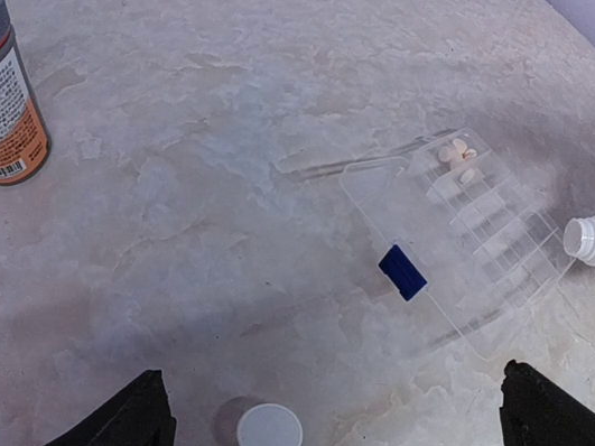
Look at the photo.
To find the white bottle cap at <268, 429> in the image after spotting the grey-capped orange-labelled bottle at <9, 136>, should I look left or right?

right

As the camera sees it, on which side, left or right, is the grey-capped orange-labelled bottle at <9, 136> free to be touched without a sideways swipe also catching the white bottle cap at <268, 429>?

left

